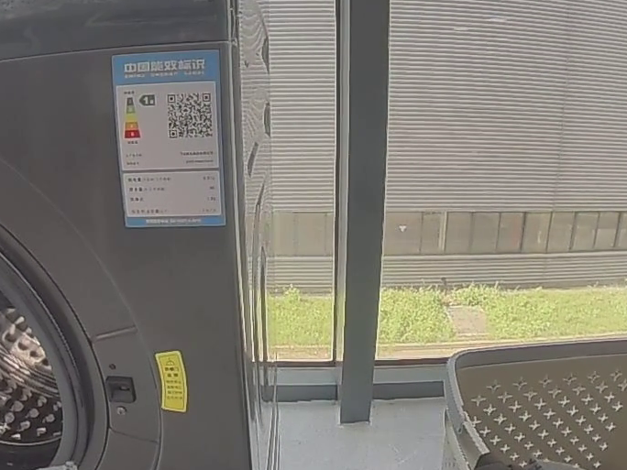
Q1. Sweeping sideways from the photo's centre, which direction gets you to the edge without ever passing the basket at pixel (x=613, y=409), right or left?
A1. left

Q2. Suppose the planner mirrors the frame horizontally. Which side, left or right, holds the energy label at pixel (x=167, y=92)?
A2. right

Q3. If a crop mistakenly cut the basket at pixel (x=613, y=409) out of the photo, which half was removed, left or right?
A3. right

